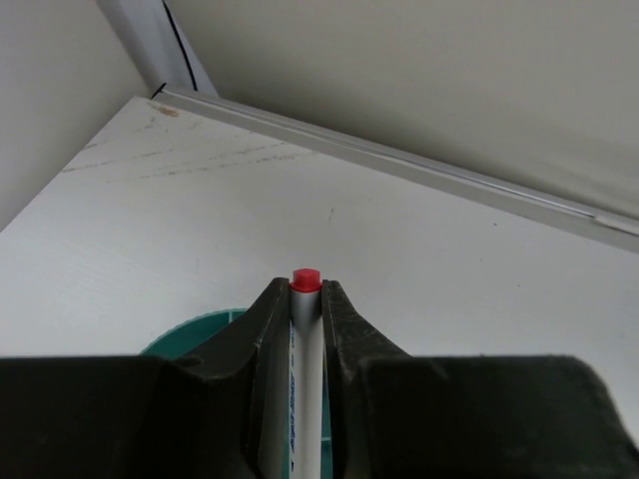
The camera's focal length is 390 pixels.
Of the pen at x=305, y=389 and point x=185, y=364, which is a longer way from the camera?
My answer is the pen at x=305, y=389.
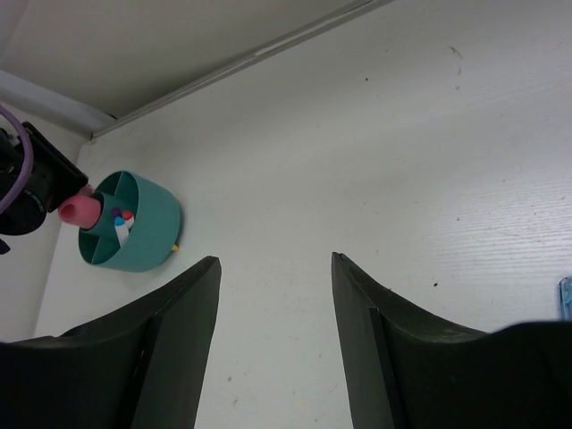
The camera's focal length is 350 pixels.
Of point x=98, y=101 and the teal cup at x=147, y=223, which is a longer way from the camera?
My answer is point x=98, y=101.
